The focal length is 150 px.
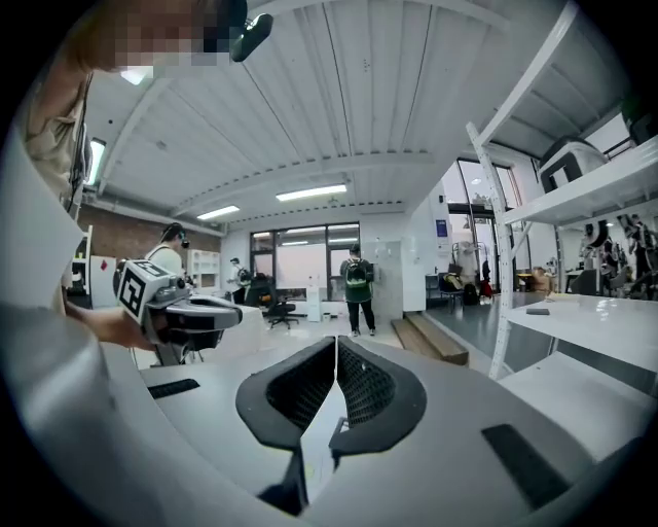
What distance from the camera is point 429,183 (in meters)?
2.362

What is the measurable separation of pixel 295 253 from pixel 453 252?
4401 mm

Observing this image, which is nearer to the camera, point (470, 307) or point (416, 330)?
point (416, 330)

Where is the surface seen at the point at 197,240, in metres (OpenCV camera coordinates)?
(-4.191, -0.710, 3.807)

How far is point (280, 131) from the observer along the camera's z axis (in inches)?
59.59

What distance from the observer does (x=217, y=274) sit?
4.435 metres

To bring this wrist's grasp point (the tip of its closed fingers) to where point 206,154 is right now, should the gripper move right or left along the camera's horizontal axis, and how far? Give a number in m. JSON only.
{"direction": "left", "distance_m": 1.884}

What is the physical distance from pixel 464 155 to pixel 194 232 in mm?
8813

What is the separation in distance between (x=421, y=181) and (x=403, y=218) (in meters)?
1.313

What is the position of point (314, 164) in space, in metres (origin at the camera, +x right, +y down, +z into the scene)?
(-0.336, -1.520, 2.139)

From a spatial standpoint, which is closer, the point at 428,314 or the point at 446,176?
the point at 428,314

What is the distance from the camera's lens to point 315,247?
175.27 inches

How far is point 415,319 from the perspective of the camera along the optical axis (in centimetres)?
285.3

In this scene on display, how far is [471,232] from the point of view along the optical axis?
3644 millimetres

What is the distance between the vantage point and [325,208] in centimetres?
410.3

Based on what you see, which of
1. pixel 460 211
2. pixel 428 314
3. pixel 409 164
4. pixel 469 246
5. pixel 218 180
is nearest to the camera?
pixel 409 164

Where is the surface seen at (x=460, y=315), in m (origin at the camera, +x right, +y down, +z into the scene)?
(2.490, 1.040, 2.574)

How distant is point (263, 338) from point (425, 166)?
3.398m

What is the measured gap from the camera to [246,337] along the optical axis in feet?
5.201

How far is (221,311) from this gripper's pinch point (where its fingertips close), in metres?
0.171

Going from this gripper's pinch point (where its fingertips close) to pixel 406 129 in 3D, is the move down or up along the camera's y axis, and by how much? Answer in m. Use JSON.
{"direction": "up", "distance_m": 1.716}

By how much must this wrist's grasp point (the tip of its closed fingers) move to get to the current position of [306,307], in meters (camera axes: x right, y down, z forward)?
(-0.779, 1.120, 3.980)

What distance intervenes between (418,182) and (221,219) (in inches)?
218.24

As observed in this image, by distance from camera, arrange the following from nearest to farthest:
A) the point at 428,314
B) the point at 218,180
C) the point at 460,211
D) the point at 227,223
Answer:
1. the point at 218,180
2. the point at 428,314
3. the point at 460,211
4. the point at 227,223

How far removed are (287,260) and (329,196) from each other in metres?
2.307

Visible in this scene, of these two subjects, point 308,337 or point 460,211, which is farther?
point 460,211

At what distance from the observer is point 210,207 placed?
322.4 centimetres
